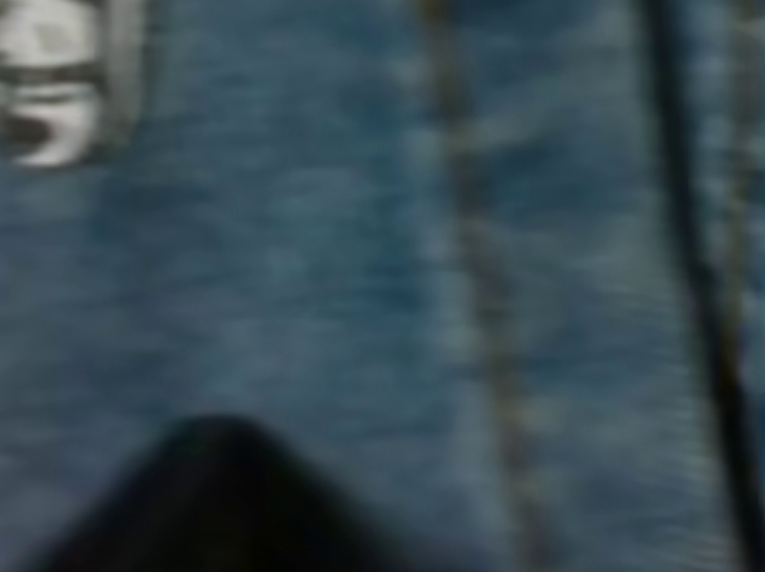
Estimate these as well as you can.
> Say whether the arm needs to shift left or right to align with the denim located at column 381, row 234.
left
